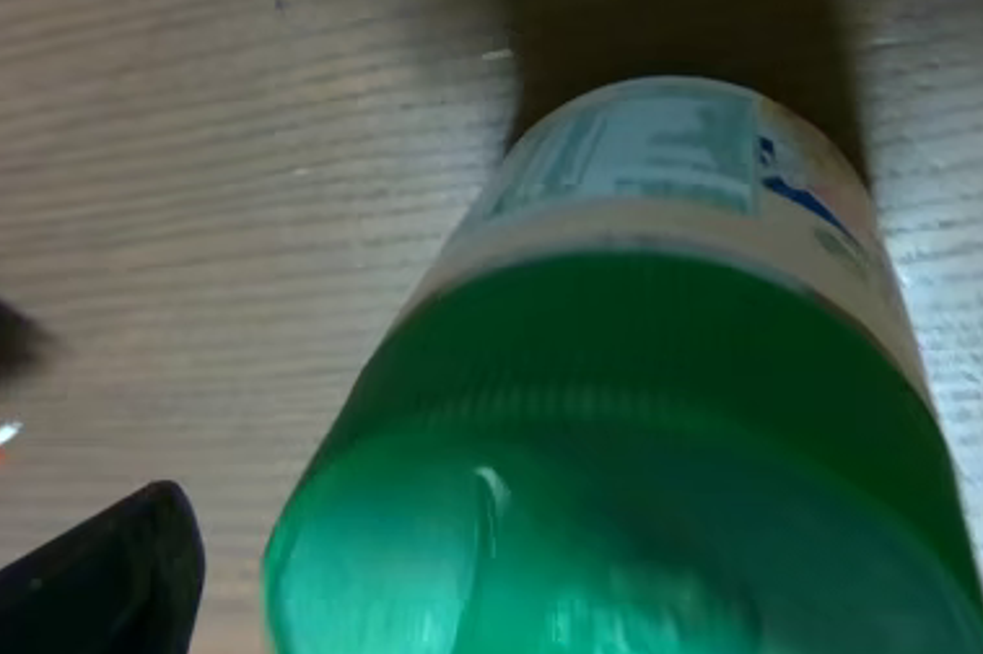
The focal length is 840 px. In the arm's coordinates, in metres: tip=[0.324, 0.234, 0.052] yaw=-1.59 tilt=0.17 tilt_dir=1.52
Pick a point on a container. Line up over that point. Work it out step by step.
Container: at (621, 512)
Where the gripper would land: (662, 285)
Error right in the image ~ 0.006 m, ignoring height (the point only appears left of the landing spot because of the viewpoint)
Error up in the image ~ 0.025 m, ignoring height (the point only appears below the landing spot because of the viewpoint)
Image right, in the arm's axes = (cos(yaw), sin(yaw)) = (cos(-1.59), sin(-1.59)) = (-0.019, -1.000)
Image up, in the arm's axes = (-sin(yaw), cos(yaw)) = (1.000, -0.019)
Move = error right * image right + error up * image up = 0.006 * (-0.019, -1.000) + 0.025 * (1.000, -0.019) = (0.025, -0.006) m
Goal = tip + move = (0.324, 0.234) + (0.025, -0.006) = (0.349, 0.228) m
Distance to move = sqrt(0.025**2 + (-0.006)**2) = 0.026 m
Lined up to begin with (within 0.02 m)? 0.026 >= 0.02, so no
